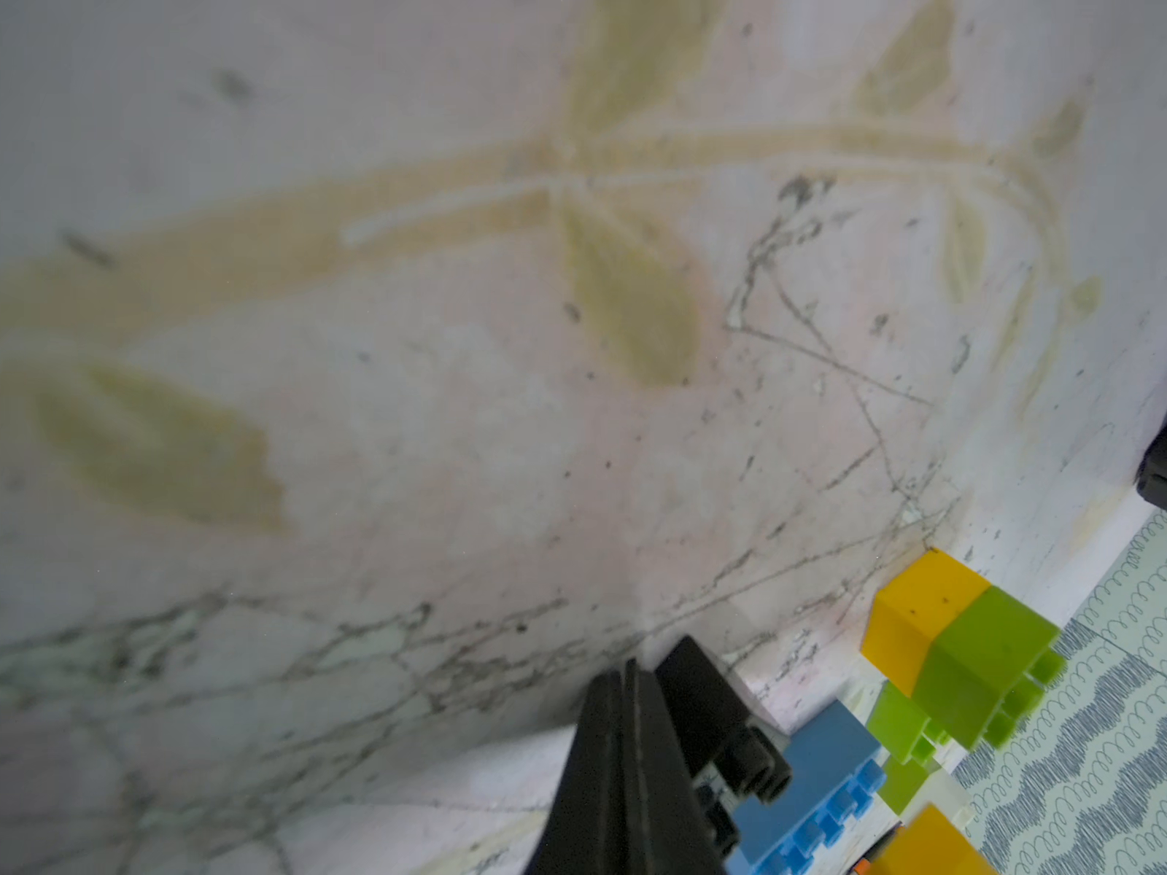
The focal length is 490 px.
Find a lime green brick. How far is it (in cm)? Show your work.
Location: (993, 663)
Edges: (941, 725), (1036, 613)
Apparent size = √((1036 − 941)² + (725 − 613)²) = 147 px
Real size ≈ 4.3 cm
Depth = focal length × real size ÷ apparent size = 490 × 4.3 ÷ 147 = 14.3 cm
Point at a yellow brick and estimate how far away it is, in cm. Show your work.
Location: (934, 590)
Edges: (878, 667), (955, 560)
Apparent size = √((955 − 878)² + (667 − 560)²) = 132 px
Real size ≈ 4.3 cm
Depth = focal length × real size ÷ apparent size = 490 × 4.3 ÷ 132 = 16.0 cm
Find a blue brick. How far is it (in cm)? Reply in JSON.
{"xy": [837, 776], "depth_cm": 16.5}
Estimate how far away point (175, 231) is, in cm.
3.7
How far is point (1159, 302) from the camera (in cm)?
19.8
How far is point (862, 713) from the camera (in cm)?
21.8
